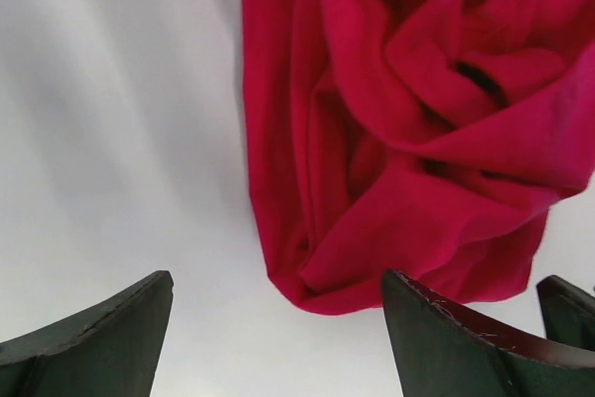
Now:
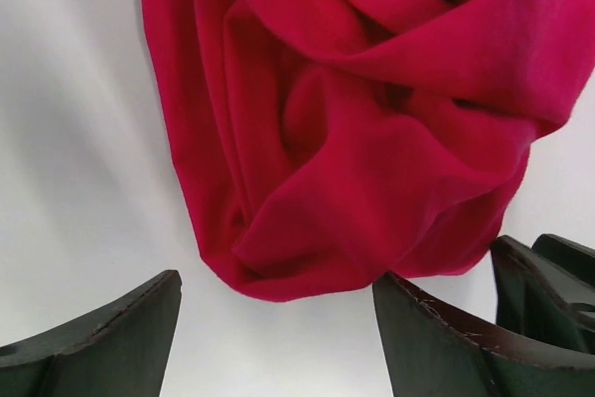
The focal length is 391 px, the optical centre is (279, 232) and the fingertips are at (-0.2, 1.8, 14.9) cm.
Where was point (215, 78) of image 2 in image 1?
[300, 138]
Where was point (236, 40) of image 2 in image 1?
[319, 109]
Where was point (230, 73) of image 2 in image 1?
[312, 135]
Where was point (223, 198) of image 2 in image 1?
[290, 229]
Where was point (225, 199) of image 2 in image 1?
[292, 230]
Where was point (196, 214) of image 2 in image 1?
[266, 241]
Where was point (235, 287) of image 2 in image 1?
[296, 303]
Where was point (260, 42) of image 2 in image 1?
[337, 111]
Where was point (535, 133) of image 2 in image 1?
[556, 197]
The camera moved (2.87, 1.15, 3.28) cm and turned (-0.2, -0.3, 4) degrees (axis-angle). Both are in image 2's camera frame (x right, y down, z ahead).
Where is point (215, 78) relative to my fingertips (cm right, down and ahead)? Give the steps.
Same point in image 1: (300, 138)
Lens distortion: small
With the camera's turn undone = (300, 138) rotated by (0.2, 0.3, -4) degrees = (295, 135)
Shift in x = 295 - 215 = 80 px
Pixels from centre = 295 - 279 = 16 px
Depth = (focal length × move right - pixels from centre × move ahead) / shift = (391 × 2.87 - 16 × 3.28) / 80 = (1122.17 - 52.48) / 80 = 1069.69 / 80 = 13.4 cm
Right of the camera = (x - centre x) × depth / focal length = (215 - 279) × 13.4 / 391 = -2.2 cm
Down from the camera = (y - centre y) × depth / focal length = (78 - 232) × 13.4 / 391 = -5.3 cm
From the fingertips = (right, down, depth) - fingertips = (-2.2, -5.3, 13.4) - (-0.2, 1.8, 14.9) = (-2.0, -7.1, -1.5) cm
Would closing now pinch that exact spot? no
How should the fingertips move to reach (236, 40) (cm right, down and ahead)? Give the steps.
Same point in image 1: (319, 109)
Lens distortion: small
With the camera's turn undone = (319, 109) rotated by (0.2, 0.3, -4) degrees = (312, 105)
Shift in x = 312 - 236 = 76 px
Pixels from centre = 312 - 279 = 33 px
Depth = (focal length × move right - pixels from centre × move ahead) / shift = (391 × 2.87 - 33 × 3.28) / 76 = (1122.17 - 108.24) / 76 = 1013.93 / 76 = 13.3 cm
Right of the camera = (x - centre x) × depth / focal length = (236 - 279) × 13.3 / 391 = -1.5 cm
Down from the camera = (y - centre y) × depth / focal length = (40 - 232) × 13.3 / 391 = -6.5 cm
From the fingertips = (right, down, depth) - fingertips = (-1.5, -6.5, 13.3) - (-0.2, 1.8, 14.9) = (-1.3, -8.3, -1.6) cm
Would closing now pinch that exact spot? no
